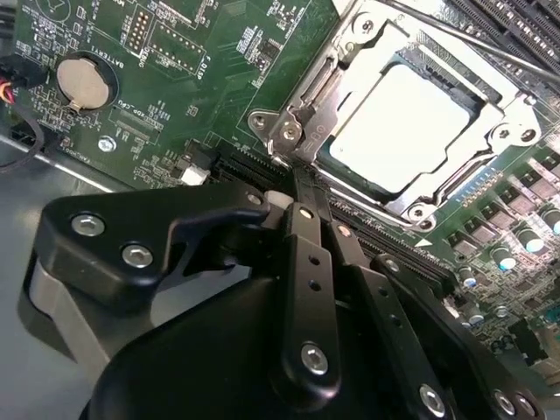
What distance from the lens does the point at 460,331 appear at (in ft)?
0.318

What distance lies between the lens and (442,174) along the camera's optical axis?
146mm

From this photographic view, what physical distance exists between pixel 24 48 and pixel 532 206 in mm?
219

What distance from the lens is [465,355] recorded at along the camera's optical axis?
0.087m

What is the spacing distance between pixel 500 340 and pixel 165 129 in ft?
0.760

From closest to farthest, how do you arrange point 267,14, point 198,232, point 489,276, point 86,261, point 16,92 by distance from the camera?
point 86,261 < point 198,232 < point 267,14 < point 16,92 < point 489,276

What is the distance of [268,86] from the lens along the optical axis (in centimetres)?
13.5

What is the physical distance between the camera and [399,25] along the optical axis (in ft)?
0.384

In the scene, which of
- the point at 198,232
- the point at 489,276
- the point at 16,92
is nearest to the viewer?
the point at 198,232

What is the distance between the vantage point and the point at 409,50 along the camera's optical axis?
0.397ft

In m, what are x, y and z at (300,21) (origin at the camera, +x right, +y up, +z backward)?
(0.008, 0.066, -0.121)

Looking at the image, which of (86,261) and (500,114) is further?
(500,114)

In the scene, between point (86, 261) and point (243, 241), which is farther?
point (243, 241)

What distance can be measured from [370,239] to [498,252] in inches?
2.55

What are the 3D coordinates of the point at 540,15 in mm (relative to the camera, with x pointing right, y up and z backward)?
(87, 64, -114)

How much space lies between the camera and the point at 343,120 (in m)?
0.134

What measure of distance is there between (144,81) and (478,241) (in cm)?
16.9

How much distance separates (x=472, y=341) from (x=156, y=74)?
5.55 inches

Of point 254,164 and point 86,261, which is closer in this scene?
point 86,261

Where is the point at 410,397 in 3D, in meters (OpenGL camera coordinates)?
(0.024, -0.035, -0.063)

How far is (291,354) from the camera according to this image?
2.41 inches

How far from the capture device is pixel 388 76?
12.2 centimetres

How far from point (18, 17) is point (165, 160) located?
73 mm
